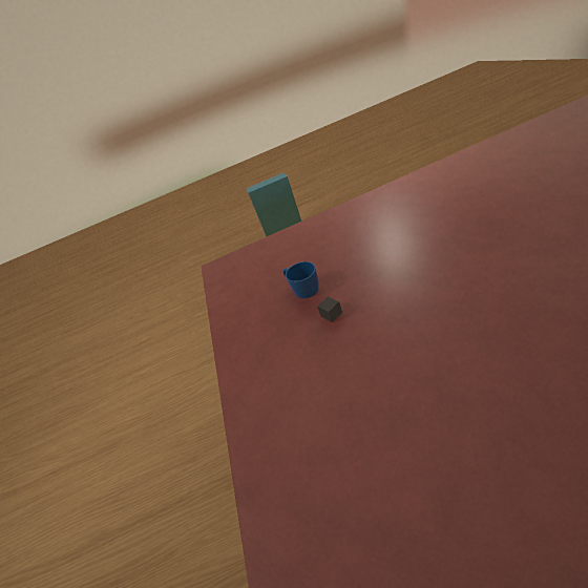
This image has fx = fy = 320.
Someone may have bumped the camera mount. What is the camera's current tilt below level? 39°
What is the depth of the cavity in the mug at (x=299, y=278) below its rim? 65 mm
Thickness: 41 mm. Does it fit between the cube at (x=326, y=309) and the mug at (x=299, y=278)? yep
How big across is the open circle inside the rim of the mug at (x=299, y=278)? 83 mm
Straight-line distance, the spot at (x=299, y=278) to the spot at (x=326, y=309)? 190 mm
